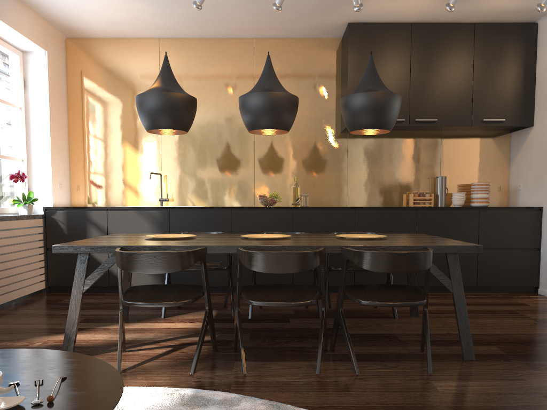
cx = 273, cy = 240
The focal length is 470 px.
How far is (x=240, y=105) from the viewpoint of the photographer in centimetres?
317

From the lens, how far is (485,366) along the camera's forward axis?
2675 millimetres

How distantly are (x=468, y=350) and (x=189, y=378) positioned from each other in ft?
5.32

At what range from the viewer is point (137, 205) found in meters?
5.48

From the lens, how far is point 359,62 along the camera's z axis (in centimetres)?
489

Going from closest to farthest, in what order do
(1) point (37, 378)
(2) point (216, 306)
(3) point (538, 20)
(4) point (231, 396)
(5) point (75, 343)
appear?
(1) point (37, 378) < (4) point (231, 396) < (5) point (75, 343) < (2) point (216, 306) < (3) point (538, 20)

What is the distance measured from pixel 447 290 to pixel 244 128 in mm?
2837

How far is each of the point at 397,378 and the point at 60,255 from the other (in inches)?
146

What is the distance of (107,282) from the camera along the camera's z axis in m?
4.84

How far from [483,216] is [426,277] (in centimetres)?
244

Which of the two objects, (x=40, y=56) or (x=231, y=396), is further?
(x=40, y=56)

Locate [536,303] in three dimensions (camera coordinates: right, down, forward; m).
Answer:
(2.43, 0.58, 4.37)

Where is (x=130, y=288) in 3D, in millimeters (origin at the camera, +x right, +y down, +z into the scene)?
(-869, 289, 2874)

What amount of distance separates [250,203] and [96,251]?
2880mm

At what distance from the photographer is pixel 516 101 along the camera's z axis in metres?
4.92

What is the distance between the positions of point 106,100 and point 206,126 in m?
1.19

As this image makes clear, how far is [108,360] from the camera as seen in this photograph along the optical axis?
2.77m

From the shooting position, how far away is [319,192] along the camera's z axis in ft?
17.9

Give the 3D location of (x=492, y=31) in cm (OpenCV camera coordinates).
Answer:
(225, -216, 487)

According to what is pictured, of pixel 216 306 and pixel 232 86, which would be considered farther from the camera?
pixel 232 86

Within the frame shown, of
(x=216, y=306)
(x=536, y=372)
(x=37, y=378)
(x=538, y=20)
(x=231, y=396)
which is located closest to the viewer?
(x=37, y=378)

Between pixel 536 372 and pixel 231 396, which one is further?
pixel 536 372

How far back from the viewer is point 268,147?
5.43 meters
